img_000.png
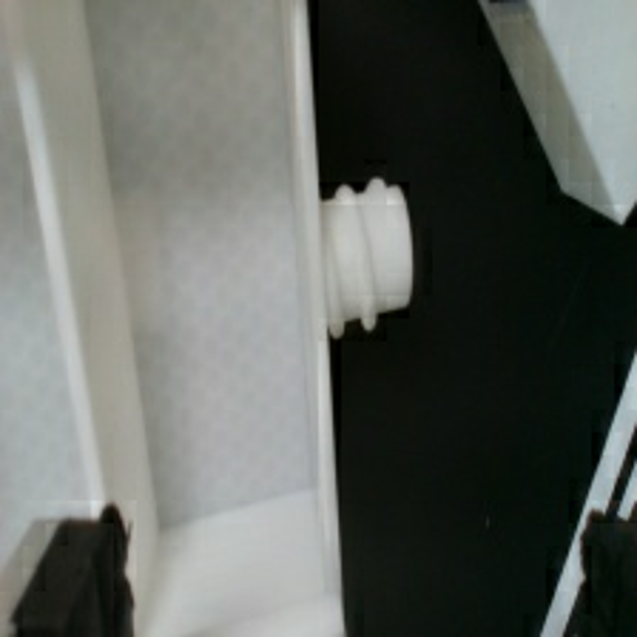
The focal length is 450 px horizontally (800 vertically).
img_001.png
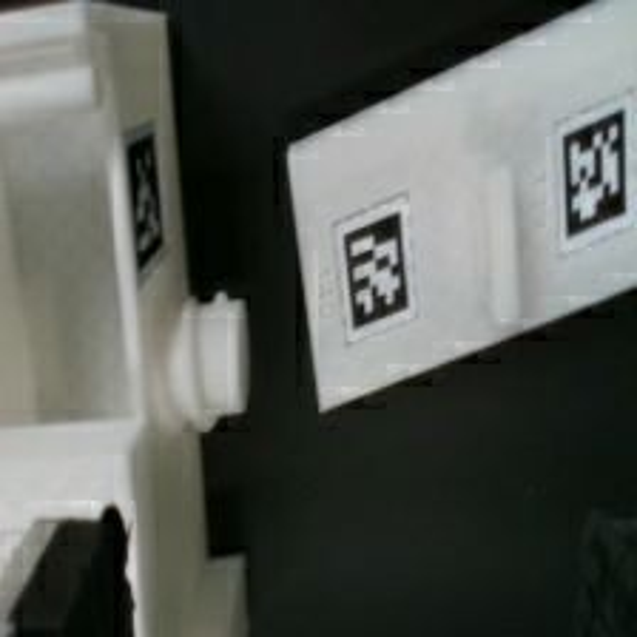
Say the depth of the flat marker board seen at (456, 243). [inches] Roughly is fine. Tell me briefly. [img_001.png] About 6 inches from the camera.
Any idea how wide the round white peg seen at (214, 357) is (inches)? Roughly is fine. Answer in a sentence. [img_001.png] I'd estimate 1 inch.
